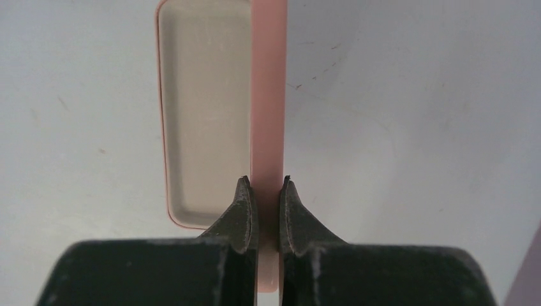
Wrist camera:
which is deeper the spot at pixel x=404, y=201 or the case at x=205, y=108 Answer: The spot at pixel x=404, y=201
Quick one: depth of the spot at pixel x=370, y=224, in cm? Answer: ~32cm
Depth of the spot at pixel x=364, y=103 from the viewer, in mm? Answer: ~312mm
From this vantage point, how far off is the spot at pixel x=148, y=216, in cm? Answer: ~29cm
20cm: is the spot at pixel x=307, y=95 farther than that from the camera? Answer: Yes
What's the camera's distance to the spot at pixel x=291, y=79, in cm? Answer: ~30cm
